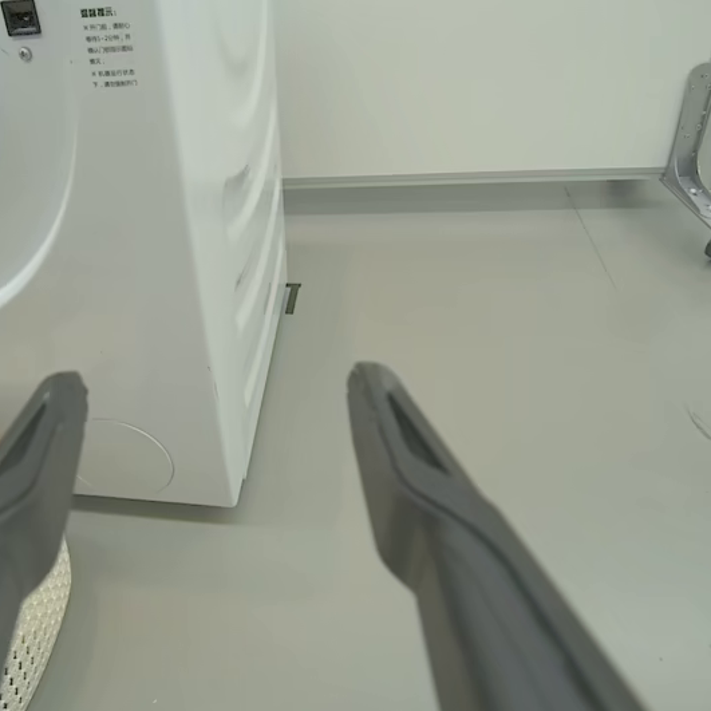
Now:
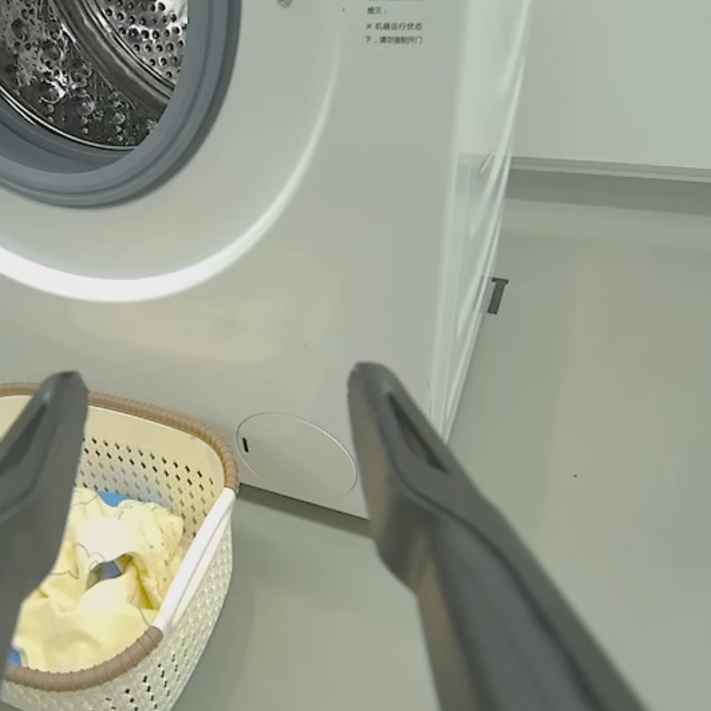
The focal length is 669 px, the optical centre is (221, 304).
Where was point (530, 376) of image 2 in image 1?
[323, 362]
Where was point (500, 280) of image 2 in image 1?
[293, 285]
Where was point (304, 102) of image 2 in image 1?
[59, 140]
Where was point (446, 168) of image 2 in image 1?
[177, 183]
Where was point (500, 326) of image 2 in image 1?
[297, 324]
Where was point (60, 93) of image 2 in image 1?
out of view
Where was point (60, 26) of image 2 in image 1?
out of view
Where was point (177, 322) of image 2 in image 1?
out of view
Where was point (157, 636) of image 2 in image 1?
out of view
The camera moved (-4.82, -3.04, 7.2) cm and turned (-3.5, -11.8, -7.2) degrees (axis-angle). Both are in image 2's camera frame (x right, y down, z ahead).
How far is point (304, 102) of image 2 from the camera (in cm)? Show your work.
In image 1: (59, 140)
Lens distortion: small
Corrected for the turn = (59, 140) rotated by (3.5, 11.8, 7.2) degrees = (222, 90)
Disparity in x = 222 - 304 = -82 px
Pixels from centre = 222 - 221 = 1 px
Depth = (focal length × move right - pixels from centre × move ahead) / disparity = (669 × (-4.82) - 1 × 7.2) / (-82) = (-3224.58 - 7.2) / (-82) = -3231.78 / (-82) = 39.4 cm
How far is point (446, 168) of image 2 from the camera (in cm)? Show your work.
In image 1: (177, 183)
Lens distortion: small
Corrected for the turn = (177, 183) rotated by (3.5, 11.8, 7.2) degrees = (334, 143)
Disparity in x = 334 - 446 = -112 px
Pixels from centre = 334 - 221 = 113 px
Depth = (focal length × move right - pixels from centre × move ahead) / disparity = (669 × (-4.82) - 113 × 7.2) / (-112) = (-3224.58 - 813.6) / (-112) = -4038.18 / (-112) = 36.1 cm
